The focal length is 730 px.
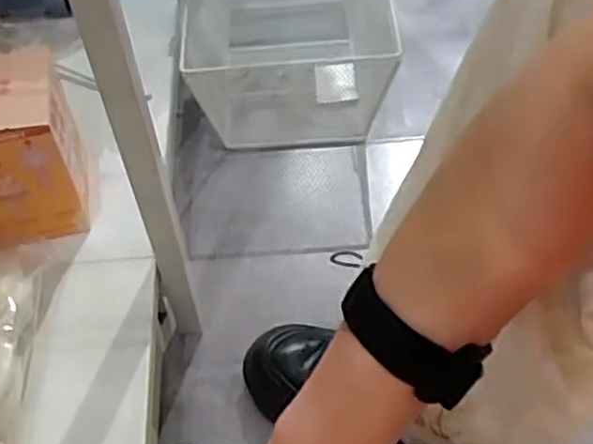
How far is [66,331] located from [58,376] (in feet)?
0.139

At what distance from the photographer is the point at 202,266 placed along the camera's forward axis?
81.2cm

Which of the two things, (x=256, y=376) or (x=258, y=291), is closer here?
(x=256, y=376)

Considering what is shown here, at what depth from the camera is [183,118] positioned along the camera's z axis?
98.0cm

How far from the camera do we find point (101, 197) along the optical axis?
29.35 inches

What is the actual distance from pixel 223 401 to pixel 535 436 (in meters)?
0.313

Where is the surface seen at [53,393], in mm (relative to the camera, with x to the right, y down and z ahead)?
(-198, 140, 579)

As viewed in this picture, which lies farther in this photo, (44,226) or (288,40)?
(288,40)

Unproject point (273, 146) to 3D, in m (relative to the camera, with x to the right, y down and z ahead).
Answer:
(-0.029, -0.094, 0.916)

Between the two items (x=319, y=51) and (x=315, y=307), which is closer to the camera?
(x=315, y=307)

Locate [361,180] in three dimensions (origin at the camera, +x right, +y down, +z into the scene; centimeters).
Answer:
(7.8, -4.9, 88.1)

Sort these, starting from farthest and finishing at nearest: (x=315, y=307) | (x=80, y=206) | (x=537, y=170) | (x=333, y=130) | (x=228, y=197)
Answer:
(x=333, y=130)
(x=228, y=197)
(x=315, y=307)
(x=80, y=206)
(x=537, y=170)

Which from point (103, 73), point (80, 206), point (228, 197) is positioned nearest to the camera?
point (103, 73)

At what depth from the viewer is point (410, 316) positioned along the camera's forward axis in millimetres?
311

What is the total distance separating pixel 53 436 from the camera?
55.6 centimetres

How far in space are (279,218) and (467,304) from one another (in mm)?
555

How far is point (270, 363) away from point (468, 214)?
1.342ft

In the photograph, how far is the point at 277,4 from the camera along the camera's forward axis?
109.8cm

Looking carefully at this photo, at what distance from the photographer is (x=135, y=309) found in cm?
62.6

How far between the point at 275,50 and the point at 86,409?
626mm

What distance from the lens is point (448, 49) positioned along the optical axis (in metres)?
1.025

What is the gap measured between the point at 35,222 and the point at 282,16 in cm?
56.5

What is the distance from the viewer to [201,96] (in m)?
0.850
